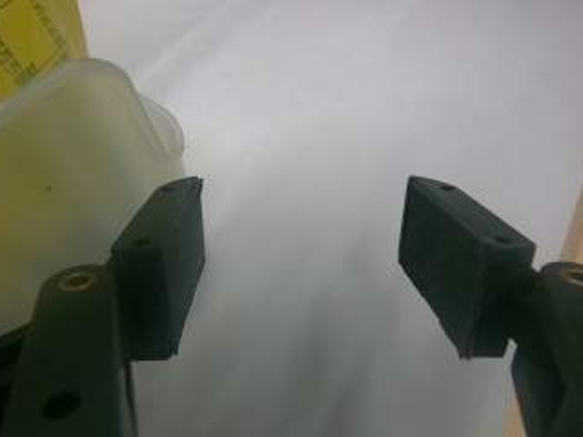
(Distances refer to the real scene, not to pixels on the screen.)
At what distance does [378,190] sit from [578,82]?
0.123 meters

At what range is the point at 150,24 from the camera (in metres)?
0.258

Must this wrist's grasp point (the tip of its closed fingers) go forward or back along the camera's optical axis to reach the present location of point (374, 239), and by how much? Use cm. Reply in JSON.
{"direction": "forward", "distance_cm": 4.0}

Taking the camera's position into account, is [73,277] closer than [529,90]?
Yes

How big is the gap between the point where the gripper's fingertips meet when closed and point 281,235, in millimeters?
44

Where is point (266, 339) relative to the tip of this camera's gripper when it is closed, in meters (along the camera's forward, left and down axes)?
(0.019, 0.014, 0.038)

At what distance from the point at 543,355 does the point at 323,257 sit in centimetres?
8.6

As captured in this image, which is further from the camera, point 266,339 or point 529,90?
point 529,90

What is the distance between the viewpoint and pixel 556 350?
6.2 centimetres

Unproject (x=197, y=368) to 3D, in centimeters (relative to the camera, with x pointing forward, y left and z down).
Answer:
(12.7, 3.0, 4.9)

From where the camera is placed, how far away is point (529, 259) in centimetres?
7.6

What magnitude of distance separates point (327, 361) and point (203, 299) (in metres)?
0.048

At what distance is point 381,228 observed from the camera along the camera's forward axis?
0.506 ft

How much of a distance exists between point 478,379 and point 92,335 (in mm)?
112

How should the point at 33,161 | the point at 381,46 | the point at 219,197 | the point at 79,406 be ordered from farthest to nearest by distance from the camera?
the point at 381,46 → the point at 219,197 → the point at 33,161 → the point at 79,406

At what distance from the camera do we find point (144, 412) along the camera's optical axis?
0.120 metres

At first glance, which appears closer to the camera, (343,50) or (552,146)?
(552,146)

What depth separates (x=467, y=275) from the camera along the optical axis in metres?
0.081

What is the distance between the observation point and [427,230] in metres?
0.097

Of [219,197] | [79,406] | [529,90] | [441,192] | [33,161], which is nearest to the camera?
[79,406]

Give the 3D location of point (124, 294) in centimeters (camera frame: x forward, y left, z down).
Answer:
(7.3, 3.1, 1.4)

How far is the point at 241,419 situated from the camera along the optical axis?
118mm

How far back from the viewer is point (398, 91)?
20.1 cm

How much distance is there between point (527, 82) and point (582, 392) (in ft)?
0.621

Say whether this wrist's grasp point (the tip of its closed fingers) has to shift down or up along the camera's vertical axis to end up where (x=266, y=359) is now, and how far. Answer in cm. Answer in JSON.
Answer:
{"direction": "down", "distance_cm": 4.4}

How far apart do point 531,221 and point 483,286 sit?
93 mm

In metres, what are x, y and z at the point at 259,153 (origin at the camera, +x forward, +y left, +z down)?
(0.181, 0.015, -0.030)
